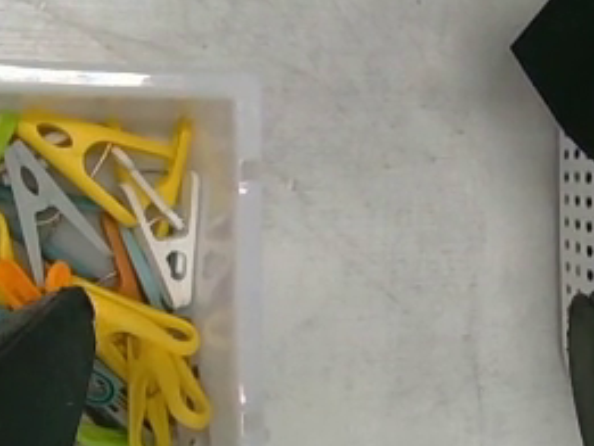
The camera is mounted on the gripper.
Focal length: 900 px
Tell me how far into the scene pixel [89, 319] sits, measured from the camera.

Depth: 15.4 centimeters.

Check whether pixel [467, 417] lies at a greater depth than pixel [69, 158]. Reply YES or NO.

YES

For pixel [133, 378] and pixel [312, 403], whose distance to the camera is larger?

That's pixel [312, 403].

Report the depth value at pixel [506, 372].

Roughly 44.0 centimeters.

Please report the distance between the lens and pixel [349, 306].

Maybe 41.2 centimeters.

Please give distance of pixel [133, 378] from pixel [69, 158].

I'd say 8.6 centimeters.

